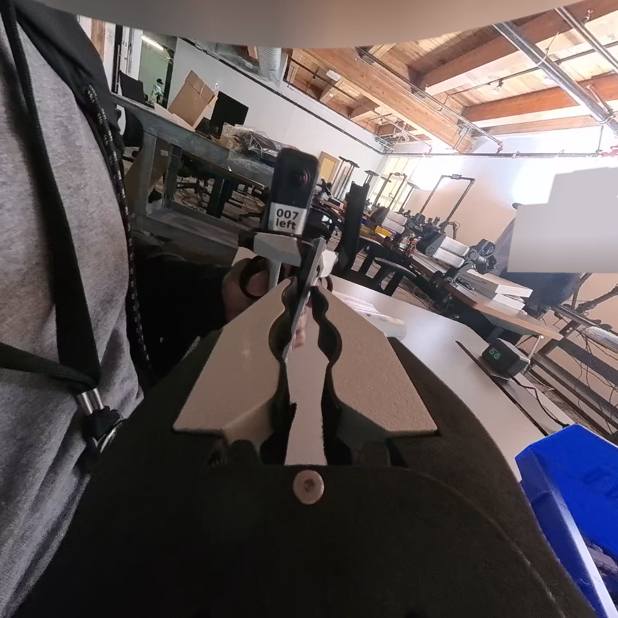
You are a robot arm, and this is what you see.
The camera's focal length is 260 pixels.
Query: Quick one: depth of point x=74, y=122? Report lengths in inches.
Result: ~5.7 inches
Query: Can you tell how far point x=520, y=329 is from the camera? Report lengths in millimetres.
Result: ~1447 millimetres
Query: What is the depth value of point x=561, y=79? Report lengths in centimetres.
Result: ~284.2 centimetres
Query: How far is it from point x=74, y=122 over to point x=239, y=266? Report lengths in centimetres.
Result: ~14.9 centimetres
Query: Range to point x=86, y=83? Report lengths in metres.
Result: ~0.155 metres
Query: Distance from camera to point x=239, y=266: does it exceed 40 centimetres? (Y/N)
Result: N
